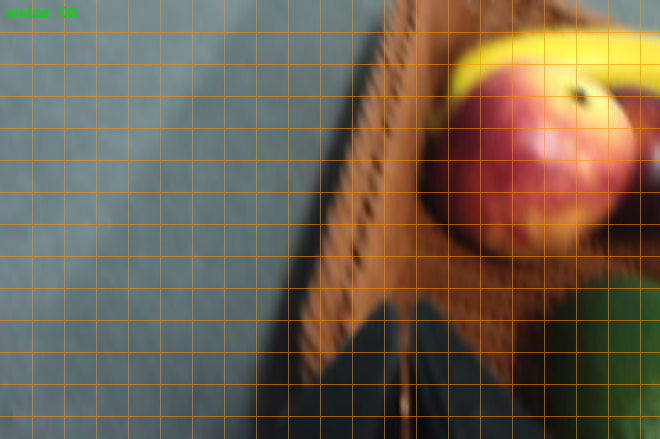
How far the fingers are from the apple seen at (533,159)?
16.6 centimeters.
